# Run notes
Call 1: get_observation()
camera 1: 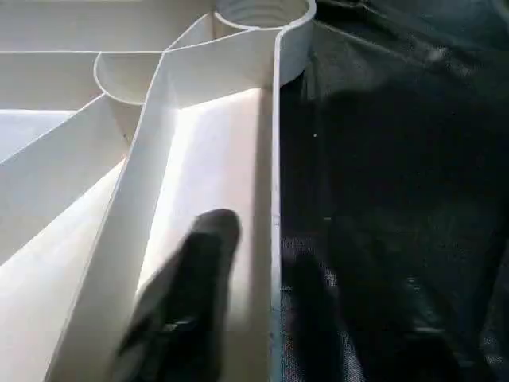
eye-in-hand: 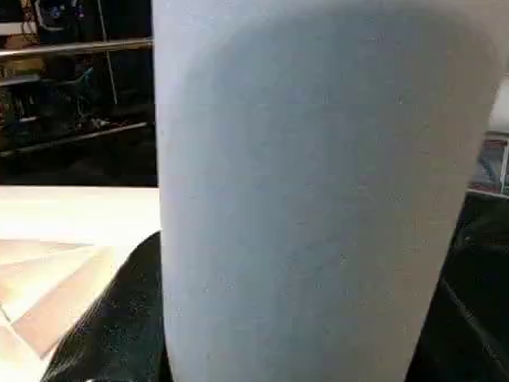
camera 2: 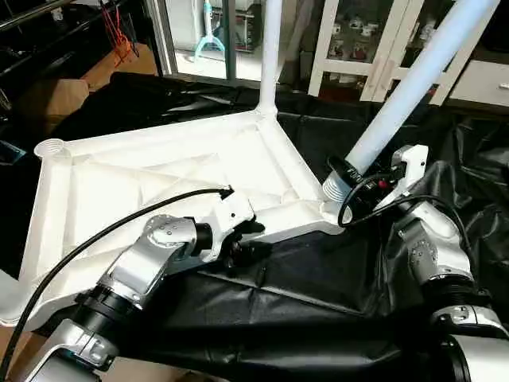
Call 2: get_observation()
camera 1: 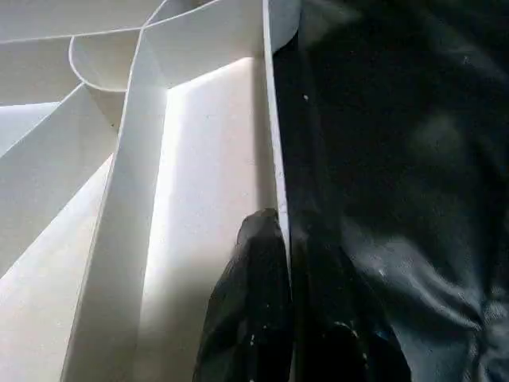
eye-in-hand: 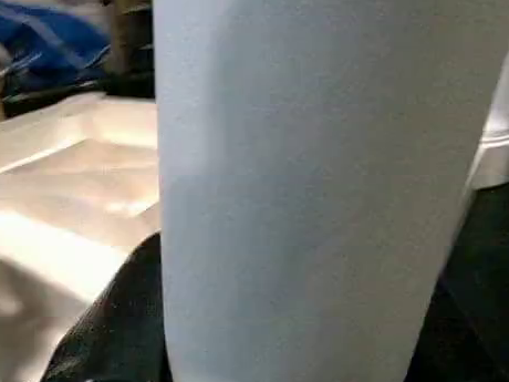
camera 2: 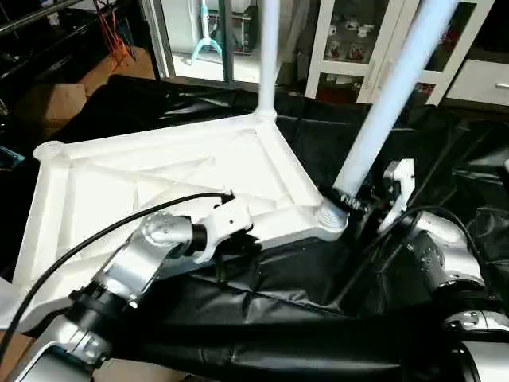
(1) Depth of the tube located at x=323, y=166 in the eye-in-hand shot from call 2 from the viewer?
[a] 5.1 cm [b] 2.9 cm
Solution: a
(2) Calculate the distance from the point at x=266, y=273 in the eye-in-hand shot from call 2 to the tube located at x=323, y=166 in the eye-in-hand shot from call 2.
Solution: 1.6 cm.
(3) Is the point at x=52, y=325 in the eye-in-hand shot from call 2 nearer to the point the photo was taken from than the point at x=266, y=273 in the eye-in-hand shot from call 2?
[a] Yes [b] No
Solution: b
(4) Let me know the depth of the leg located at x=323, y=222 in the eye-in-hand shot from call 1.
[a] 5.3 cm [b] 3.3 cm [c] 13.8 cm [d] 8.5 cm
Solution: a
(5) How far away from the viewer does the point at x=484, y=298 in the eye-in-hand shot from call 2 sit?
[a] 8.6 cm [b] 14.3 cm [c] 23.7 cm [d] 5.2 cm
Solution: c
